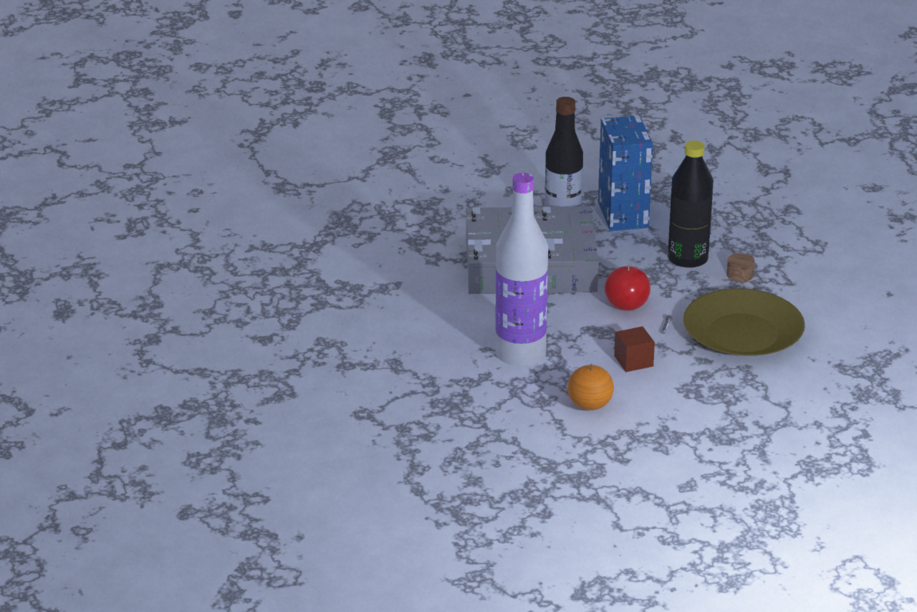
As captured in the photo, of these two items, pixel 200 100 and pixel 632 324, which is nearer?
pixel 632 324

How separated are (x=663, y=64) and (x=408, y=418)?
1179 mm

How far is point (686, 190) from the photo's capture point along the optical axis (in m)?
3.656

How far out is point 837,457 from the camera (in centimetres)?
331.7

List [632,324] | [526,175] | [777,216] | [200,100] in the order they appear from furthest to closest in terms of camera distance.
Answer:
[200,100] → [777,216] → [632,324] → [526,175]

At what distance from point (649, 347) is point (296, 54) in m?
1.162

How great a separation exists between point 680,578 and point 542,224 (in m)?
0.814

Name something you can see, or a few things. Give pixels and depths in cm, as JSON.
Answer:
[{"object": "block", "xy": [634, 349], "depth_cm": 347.3}, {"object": "cylinder", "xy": [740, 267], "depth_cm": 368.1}]

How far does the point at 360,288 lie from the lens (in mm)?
3684

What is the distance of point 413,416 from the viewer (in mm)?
3400

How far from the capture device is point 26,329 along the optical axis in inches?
141.37

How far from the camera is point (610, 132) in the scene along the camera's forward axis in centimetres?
377.2

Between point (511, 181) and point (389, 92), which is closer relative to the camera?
point (511, 181)

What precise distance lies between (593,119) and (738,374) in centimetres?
79.7

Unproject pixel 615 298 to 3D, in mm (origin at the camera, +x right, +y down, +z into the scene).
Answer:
(240, -11, 3598)

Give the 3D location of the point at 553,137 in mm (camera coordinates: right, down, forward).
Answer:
(150, -266, 3739)

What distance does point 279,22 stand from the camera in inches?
175.28

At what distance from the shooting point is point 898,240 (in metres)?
3.798
